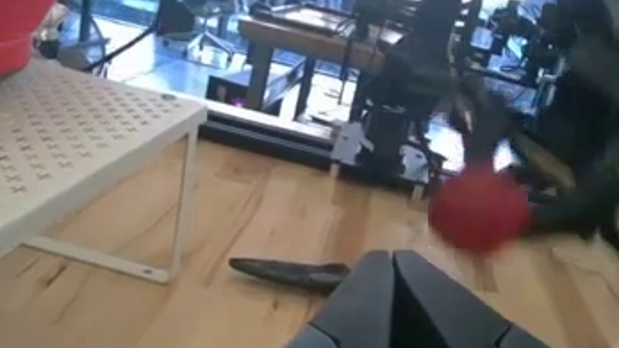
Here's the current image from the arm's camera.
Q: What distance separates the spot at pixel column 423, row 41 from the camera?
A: Relative to the camera, the spot at pixel column 423, row 41 sits at a depth of 67.6 cm.
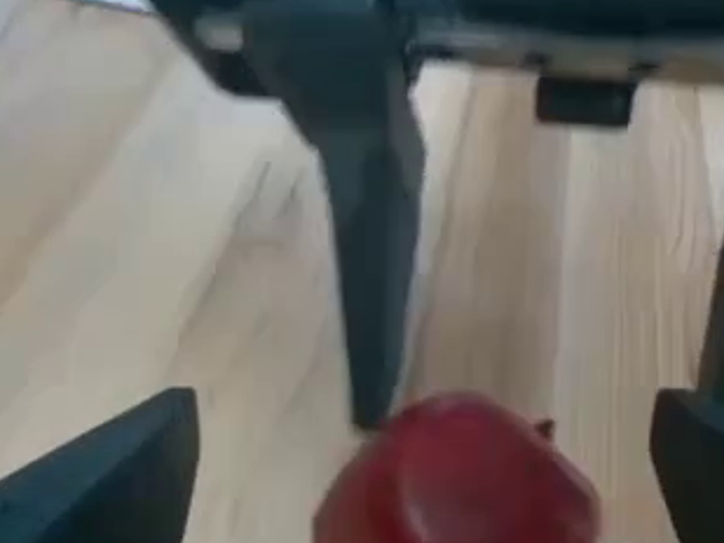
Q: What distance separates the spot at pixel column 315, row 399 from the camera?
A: Relative to the camera, the spot at pixel column 315, row 399 sits at a depth of 16.8 cm.
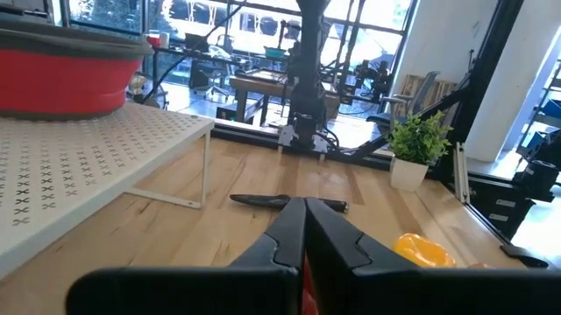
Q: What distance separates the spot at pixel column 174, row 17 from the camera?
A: Relative to the camera, the spot at pixel column 174, row 17 sits at a depth of 367.4 cm.
